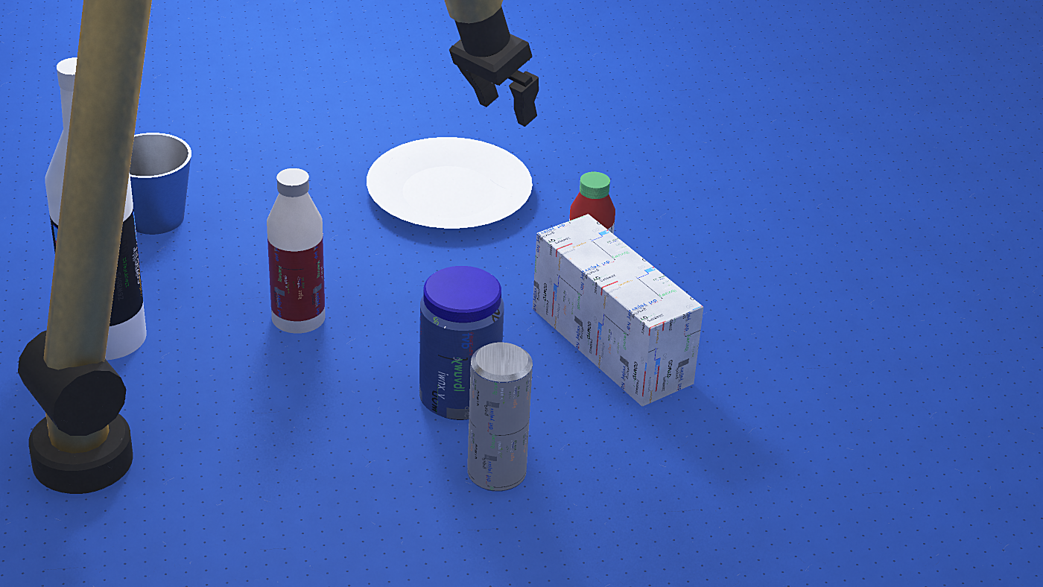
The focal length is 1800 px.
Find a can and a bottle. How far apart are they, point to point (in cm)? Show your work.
Can: at (499, 416), depth ≈ 154.7 cm
Bottle: at (296, 255), depth ≈ 171.9 cm
Difference across the image ≈ 24.2 cm
Depth difference = 171.9 - 154.7 = 17.2 cm
Distance = sqrt(difference across the image^2 + depth difference^2) = sqrt(24.2^2 + 17.2^2) = 29.7 cm
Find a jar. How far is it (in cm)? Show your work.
Pixel: (456, 334)
Opposite edges: (459, 419), (463, 266)
Size in the image = sqrt((463 - 459)^2 + (419 - 266)^2) = 153 px
True size ≈ 14.3 cm
Depth = focal length * true size / size in the image = 1800 * 14.3 / 153 = 168.2 cm
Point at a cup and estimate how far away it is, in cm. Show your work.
Pixel: (159, 182)
Opposite edges: (152, 234), (163, 133)
Size in the image = sqrt((163 - 152)^2 + (234 - 133)^2) = 102 px
True size ≈ 10.9 cm
Depth = focal length * true size / size in the image = 1800 * 10.9 / 102 = 192.4 cm
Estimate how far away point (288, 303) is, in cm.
175.4
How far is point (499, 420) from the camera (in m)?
1.550
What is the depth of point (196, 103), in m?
2.114
